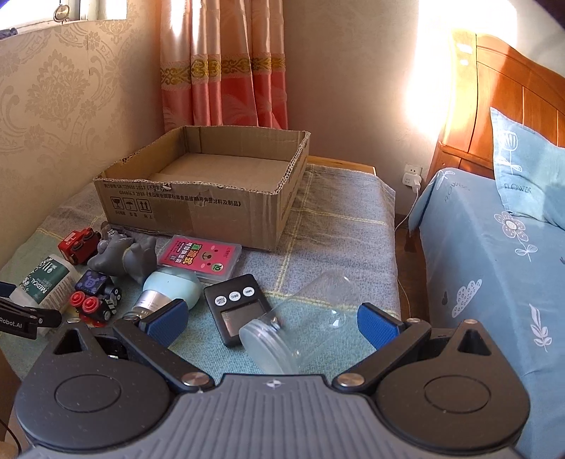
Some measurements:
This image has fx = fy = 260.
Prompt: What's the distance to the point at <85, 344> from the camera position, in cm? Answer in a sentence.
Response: The z-distance from the camera to the point at <85, 344> is 6.1 centimetres.

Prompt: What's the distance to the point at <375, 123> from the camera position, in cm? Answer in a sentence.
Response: The z-distance from the camera to the point at <375, 123> is 101.1 centimetres.

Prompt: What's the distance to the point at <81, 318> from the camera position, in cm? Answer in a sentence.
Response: The z-distance from the camera to the point at <81, 318> is 21.2 centimetres.

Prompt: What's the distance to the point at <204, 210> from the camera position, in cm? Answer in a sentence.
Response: The z-distance from the camera to the point at <204, 210> is 27.5 centimetres.

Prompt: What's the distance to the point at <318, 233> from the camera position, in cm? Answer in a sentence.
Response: The z-distance from the camera to the point at <318, 233> is 33.1 centimetres.

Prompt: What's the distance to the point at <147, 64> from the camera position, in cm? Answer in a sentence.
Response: The z-distance from the camera to the point at <147, 64> is 51.1 centimetres.

